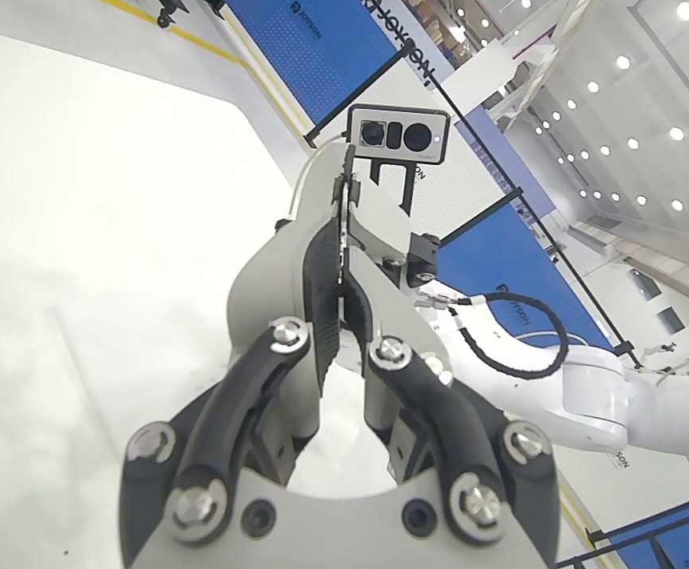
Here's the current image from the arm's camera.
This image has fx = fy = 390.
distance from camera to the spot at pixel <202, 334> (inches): 15.4
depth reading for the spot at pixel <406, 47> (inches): 112.8
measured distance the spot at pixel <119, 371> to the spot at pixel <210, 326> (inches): 4.4
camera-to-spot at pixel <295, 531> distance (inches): 2.5
